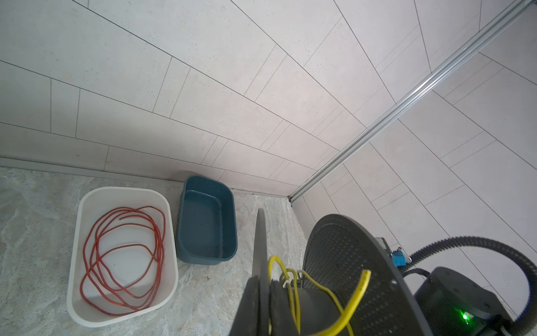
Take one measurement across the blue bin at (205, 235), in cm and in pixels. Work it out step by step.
Physical size: about 25.0 cm
Opposite edges: (203, 264), (214, 180)
Size in the image = sqrt((214 - 203)^2 + (264 - 180)^2) = 85 px
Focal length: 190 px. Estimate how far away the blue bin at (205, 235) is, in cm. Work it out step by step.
Depth = focal length * physical size / size in the image = 190 * 25.0 / 85 = 55.9 cm
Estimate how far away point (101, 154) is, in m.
0.465
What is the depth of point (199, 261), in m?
0.455
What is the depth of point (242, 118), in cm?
53.2
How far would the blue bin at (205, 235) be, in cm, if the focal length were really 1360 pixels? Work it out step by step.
Depth = focal length * physical size / size in the image = 1360 * 25.0 / 85 = 400.0 cm
